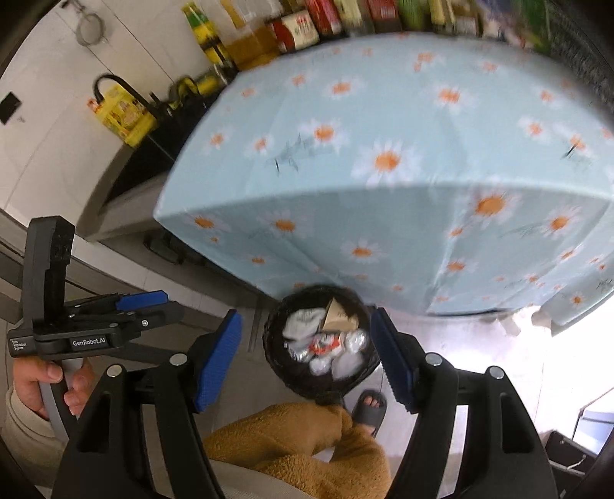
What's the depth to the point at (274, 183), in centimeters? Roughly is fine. That's 21cm.
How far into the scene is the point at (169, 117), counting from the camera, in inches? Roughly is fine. Depth: 21in.
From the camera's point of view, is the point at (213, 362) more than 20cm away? nope
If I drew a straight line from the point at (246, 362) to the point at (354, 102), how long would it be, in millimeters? Somewhere around 1133mm.
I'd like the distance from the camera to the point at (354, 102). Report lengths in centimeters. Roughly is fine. Roughly 22cm from the viewpoint.
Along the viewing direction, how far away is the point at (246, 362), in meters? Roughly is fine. 1.05m, roughly.
